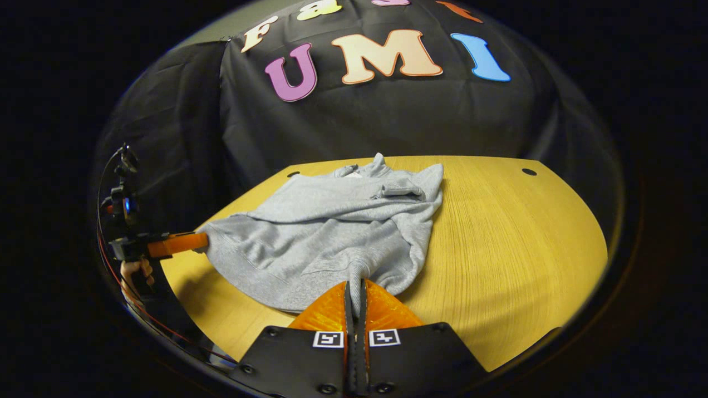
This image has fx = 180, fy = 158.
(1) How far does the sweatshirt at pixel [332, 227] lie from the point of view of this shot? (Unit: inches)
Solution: 11.1 inches.
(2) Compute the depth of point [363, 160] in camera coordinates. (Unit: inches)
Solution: 27.4 inches.
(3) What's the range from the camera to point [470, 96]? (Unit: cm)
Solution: 41.4 centimetres.
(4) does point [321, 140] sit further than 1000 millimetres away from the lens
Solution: No.
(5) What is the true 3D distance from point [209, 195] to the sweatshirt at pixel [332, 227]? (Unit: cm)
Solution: 89.9 centimetres.
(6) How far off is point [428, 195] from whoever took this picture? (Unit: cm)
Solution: 31.1 centimetres.
